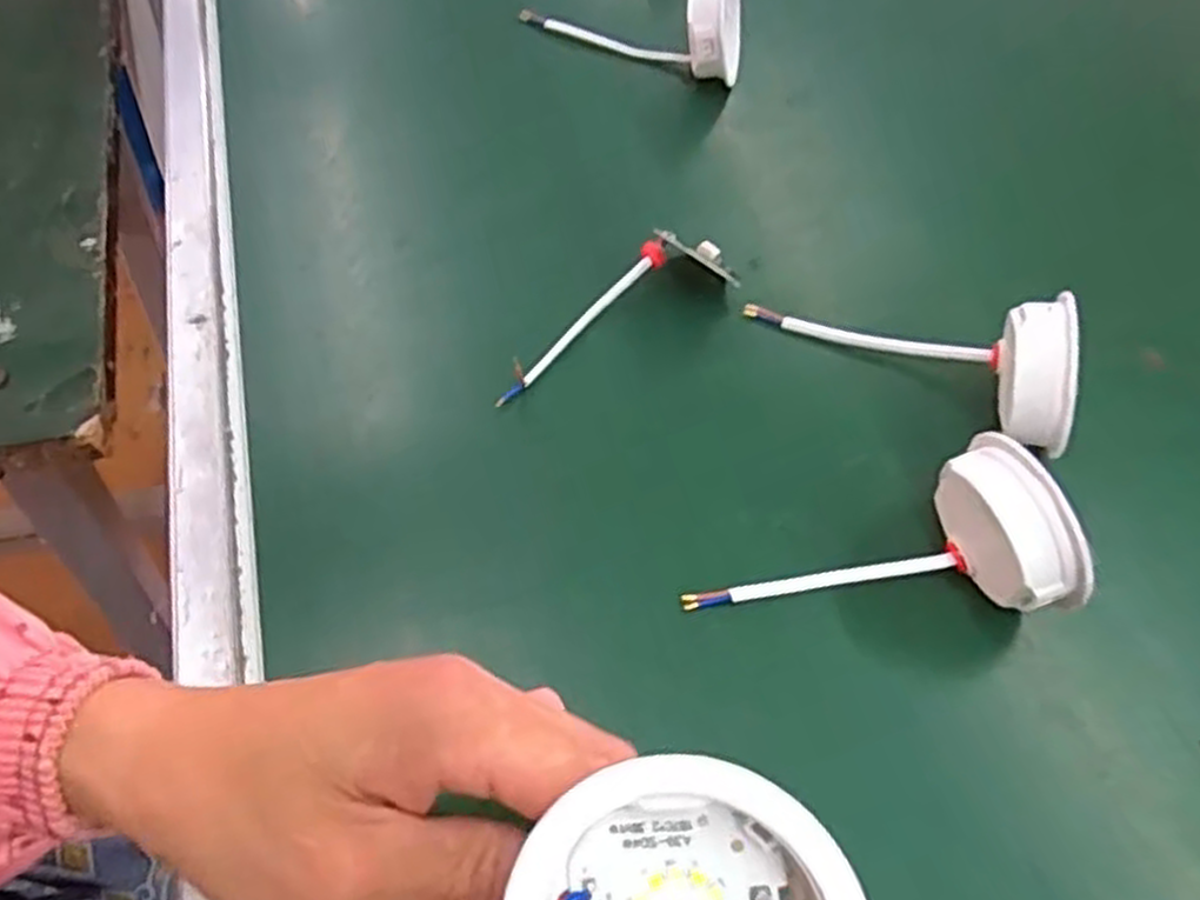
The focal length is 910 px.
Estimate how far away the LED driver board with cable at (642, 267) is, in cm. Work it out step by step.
Edges: (496, 401), (736, 277)
True size ≈ 13.2 cm
Size in pixels = sqrt((736 - 496)^2 + (401 - 277)^2) = 270 px
Distance from the camera = focal length * true size / size in pixels = 910 * 13.2 / 270 = 44.5 cm
